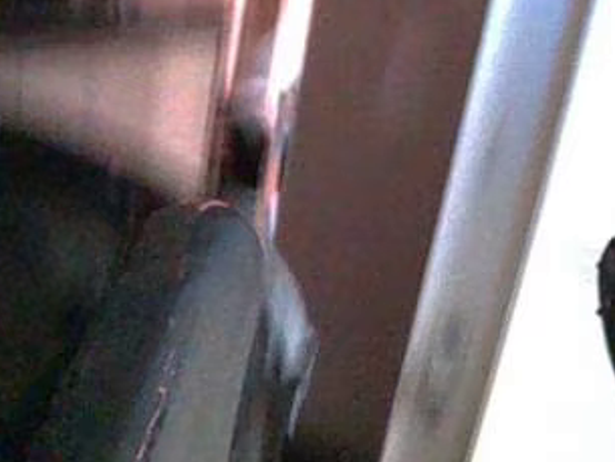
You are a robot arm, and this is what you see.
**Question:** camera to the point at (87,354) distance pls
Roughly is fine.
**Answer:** About 7 centimeters from the camera.

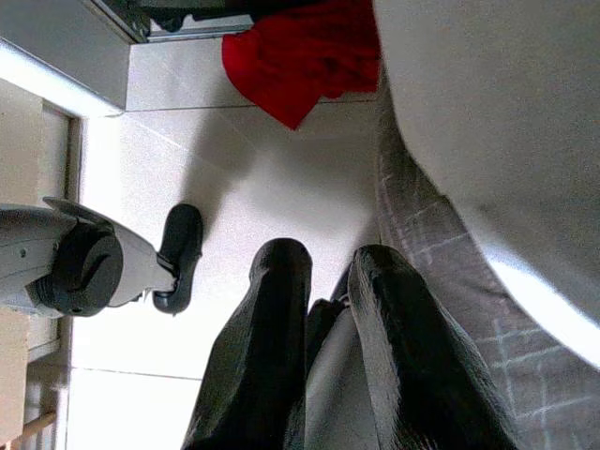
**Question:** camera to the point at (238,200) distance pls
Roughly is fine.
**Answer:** About 64 centimeters from the camera.

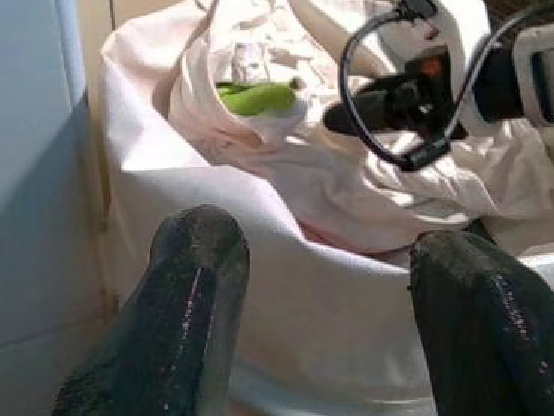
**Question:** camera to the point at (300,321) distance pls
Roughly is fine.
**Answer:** About 27 centimeters from the camera.

